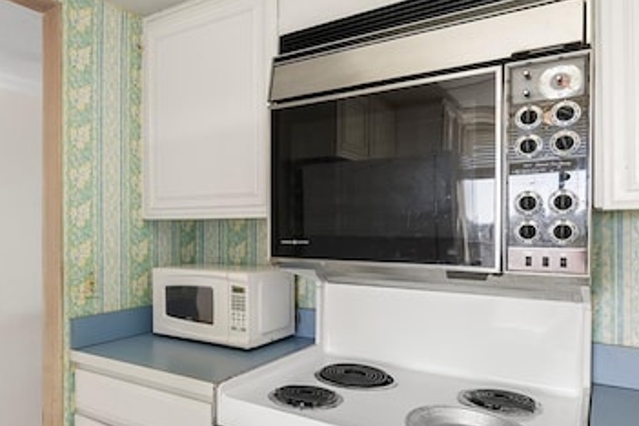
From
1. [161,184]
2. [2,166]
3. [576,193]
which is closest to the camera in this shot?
[576,193]

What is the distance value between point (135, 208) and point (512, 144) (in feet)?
4.46

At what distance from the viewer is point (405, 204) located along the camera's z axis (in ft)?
4.69

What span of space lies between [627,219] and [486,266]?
494mm

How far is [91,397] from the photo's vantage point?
1615 millimetres

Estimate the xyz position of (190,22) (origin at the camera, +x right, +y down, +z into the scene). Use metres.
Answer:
(-0.48, -0.70, 1.91)

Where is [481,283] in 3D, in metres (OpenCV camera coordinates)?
(0.45, 0.21, 1.62)

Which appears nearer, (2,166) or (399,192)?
(399,192)

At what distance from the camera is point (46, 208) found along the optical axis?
5.59 feet

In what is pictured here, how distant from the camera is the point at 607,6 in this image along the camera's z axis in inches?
53.1

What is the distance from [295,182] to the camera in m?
1.61

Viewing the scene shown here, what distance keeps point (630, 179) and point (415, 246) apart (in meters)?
0.48

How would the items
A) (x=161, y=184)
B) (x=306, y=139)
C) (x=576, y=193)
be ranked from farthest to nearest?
(x=161, y=184) → (x=306, y=139) → (x=576, y=193)

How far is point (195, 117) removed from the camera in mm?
1889

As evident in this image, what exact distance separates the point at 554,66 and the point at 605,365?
816 mm

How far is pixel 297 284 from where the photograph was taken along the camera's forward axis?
200 centimetres

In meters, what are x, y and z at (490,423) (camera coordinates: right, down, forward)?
(0.40, 0.51, 1.33)

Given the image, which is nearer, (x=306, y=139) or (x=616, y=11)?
(x=616, y=11)

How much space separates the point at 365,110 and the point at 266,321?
2.58 ft

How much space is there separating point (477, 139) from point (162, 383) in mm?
1065

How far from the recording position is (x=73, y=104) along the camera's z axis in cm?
175

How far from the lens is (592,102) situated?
4.24 ft

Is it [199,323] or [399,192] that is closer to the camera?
[399,192]
